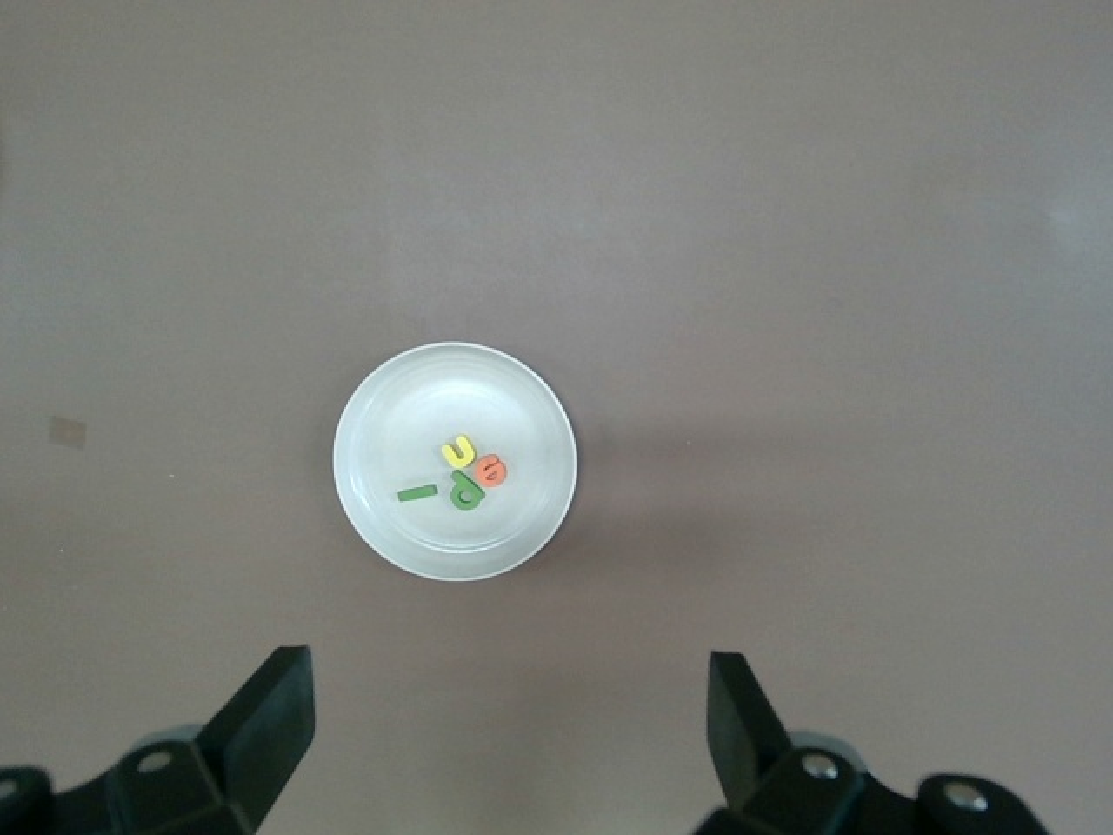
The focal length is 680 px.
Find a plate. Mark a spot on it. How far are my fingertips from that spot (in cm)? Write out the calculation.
Where the fingertips would meet: pixel (516, 665), depth ≈ 16.4 cm
Plate: pixel (454, 451), depth ≈ 56.4 cm
Forward = object depth − fingertip depth = 56.4 − 16.4 = 40.0 cm
Right of the fingertips ≈ -7.8 cm
Down from the fingertips ≈ -3.4 cm
Total distance = √(forward² + right² + down²) = √(40.0² + (-7.8)² + (-3.4)²) = 40.9 cm
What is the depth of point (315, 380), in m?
0.562
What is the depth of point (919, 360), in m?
0.561
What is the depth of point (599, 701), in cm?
60.1
